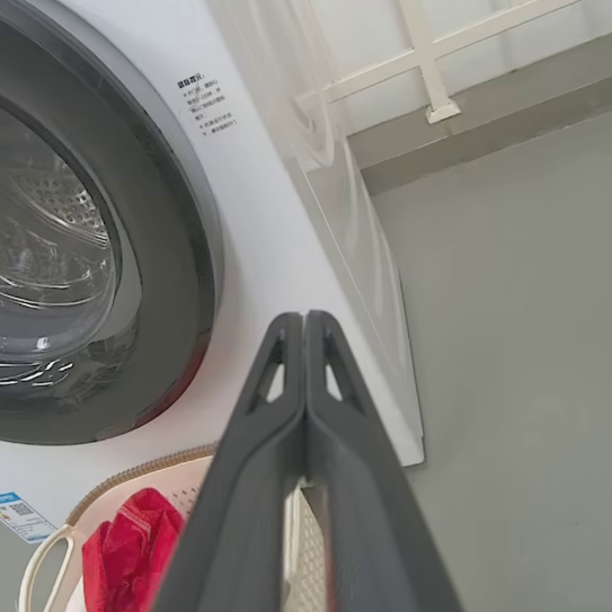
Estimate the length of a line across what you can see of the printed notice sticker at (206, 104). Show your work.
Physical size ≈ 4.6 cm
Edges: (192, 74), (219, 131)
Size in pixels = √((219 - 192)² + (131 - 74)²) = 63 px
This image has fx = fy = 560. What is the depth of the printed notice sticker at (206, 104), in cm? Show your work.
Distance from the camera = focal length · physical size / size in pixels = 560 · 4.6 / 63 = 40.9 cm
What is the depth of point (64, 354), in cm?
55.5
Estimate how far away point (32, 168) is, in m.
0.486
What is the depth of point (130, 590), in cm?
48.4
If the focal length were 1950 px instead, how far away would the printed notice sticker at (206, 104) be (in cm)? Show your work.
Distance from the camera = focal length · physical size / size in pixels = 1950 · 4.6 / 63 = 142.4 cm
